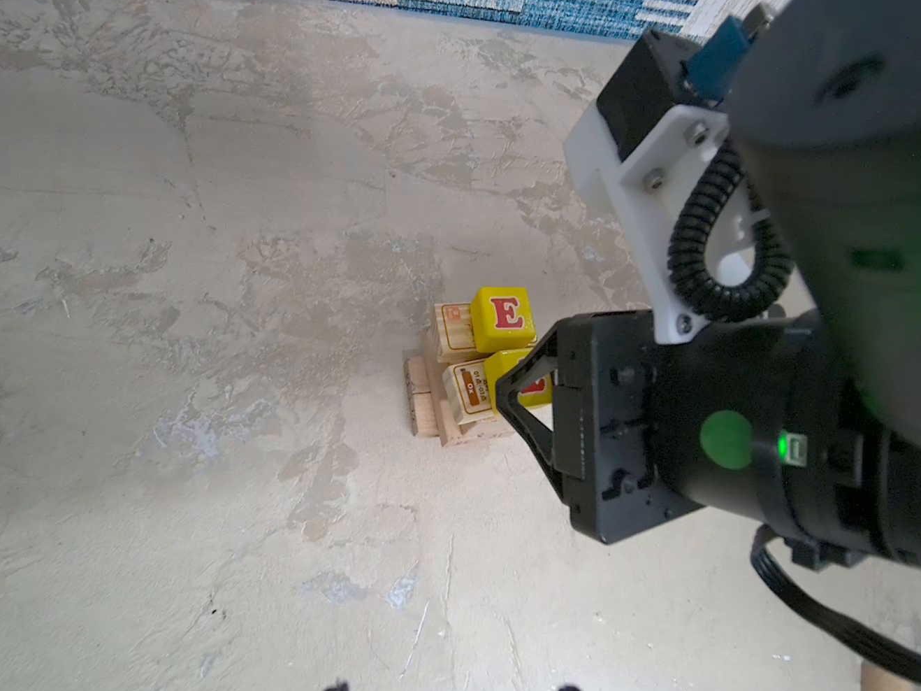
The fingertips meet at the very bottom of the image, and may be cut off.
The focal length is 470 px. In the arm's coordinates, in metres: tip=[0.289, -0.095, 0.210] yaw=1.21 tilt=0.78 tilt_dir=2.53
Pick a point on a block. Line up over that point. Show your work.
Block: pixel (501, 306)
Going straight down, the gripper lands at: (366, 588)
Error right in the picture ≈ 0.058 m
Error up in the picture ≈ 0.140 m
Picture right, in the arm's axes = (cos(yaw), sin(yaw)) = (cos(1.21), sin(1.21)) = (0.353, 0.936)
Picture up, in the arm's axes = (-sin(yaw), cos(yaw)) = (-0.936, 0.353)
Move = error right × picture right + error up × picture up = 0.058 × (0.353, 0.936) + 0.140 × (-0.936, 0.353) = (-0.111, 0.104) m
Goal = tip + move = (0.289, -0.095) + (-0.111, 0.104) = (0.178, 0.009) m
Distance to move = √((-0.111)² + 0.104²) = 0.152 m
Lined up before the move (within 0.02 m)? 0.152 ≥ 0.02, so no
